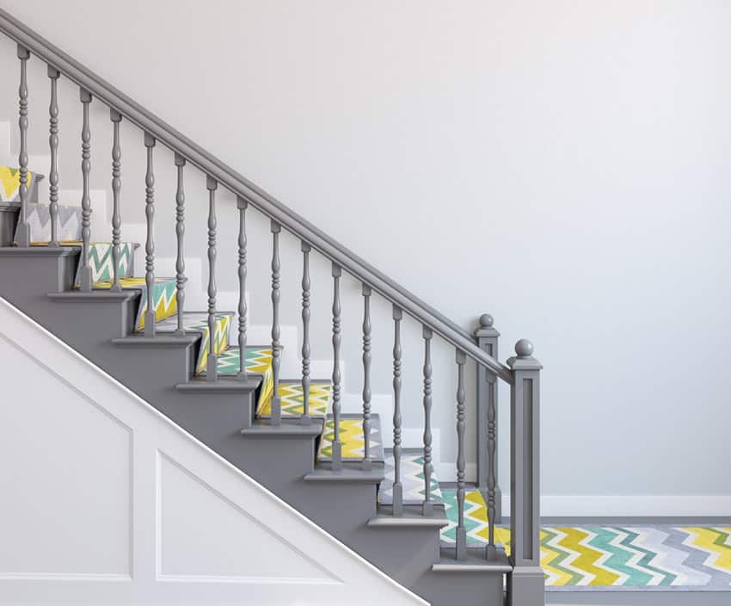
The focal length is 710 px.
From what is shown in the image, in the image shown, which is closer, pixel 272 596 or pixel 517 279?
pixel 272 596

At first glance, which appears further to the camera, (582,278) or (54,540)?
(582,278)

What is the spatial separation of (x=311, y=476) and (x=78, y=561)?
927mm

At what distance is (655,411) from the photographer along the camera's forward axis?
352cm

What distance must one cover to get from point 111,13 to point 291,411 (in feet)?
7.14

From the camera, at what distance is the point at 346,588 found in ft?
8.43

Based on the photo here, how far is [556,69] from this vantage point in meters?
3.41

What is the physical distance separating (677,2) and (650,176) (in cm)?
84

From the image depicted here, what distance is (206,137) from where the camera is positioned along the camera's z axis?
347 centimetres

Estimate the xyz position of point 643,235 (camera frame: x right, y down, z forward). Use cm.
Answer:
(136, -33, 347)

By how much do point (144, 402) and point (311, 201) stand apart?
137 centimetres

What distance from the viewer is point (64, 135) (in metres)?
3.52

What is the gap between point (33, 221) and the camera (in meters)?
2.87

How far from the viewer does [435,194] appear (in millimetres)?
3473

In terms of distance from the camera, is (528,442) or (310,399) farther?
(310,399)

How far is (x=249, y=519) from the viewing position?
257 cm

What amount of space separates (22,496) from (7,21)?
1.76 m

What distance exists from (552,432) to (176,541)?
1.90 meters

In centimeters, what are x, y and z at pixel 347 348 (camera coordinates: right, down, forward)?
(-9, 23, 353)

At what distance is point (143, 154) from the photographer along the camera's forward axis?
3.52 meters

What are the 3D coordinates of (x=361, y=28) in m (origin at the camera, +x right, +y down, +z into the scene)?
(-0.02, -1.32, 3.42)
